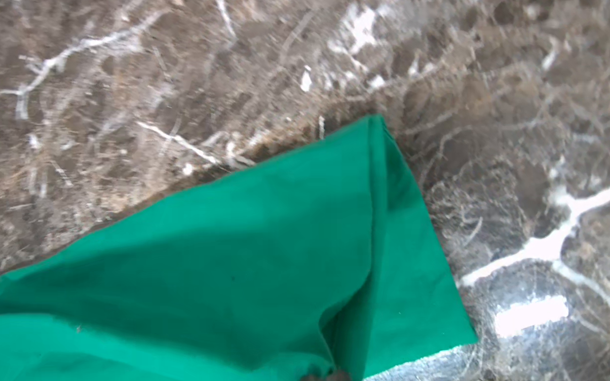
- What distance is there between the surface at [419, 213] and the surface at [57, 229]?
- Somewhere around 32.6 cm.
- Estimate the camera's range to the surface at [168, 26].
- The surface at [168, 26] sits about 27.1 cm away.
- Measure the surface at [221, 100] to the surface at [262, 209], straight line.
- 8.3 cm
- Is the surface at [57, 229] nearer the camera than the surface at [262, 209], or is it the reverse?
- The surface at [262, 209] is nearer the lens.
